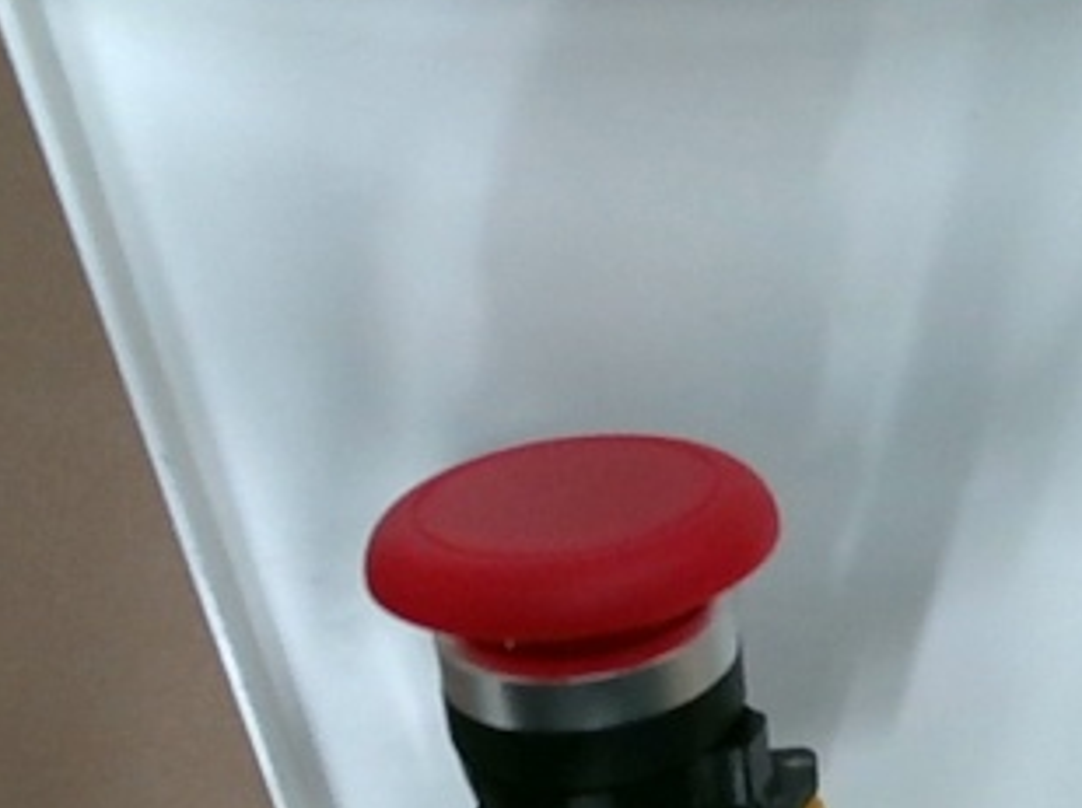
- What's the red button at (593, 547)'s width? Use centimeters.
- 3.7 centimeters
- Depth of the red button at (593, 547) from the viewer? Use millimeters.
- 122 millimeters
